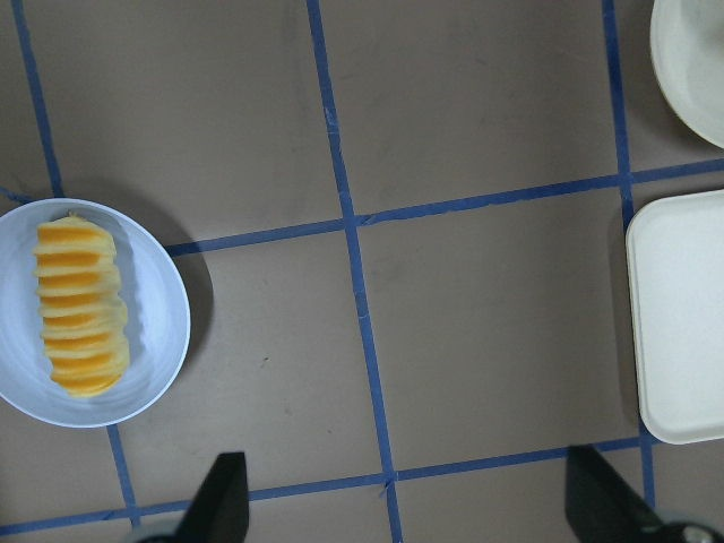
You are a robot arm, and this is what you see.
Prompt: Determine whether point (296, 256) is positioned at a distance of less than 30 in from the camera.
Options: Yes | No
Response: Yes

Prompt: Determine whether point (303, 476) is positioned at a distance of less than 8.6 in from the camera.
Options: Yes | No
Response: No

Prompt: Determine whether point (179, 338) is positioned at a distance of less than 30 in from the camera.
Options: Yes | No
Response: Yes

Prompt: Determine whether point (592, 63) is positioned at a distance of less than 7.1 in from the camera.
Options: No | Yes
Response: No

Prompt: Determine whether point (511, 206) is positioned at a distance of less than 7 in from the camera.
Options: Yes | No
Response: No

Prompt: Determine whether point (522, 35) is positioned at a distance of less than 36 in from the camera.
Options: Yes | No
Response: Yes

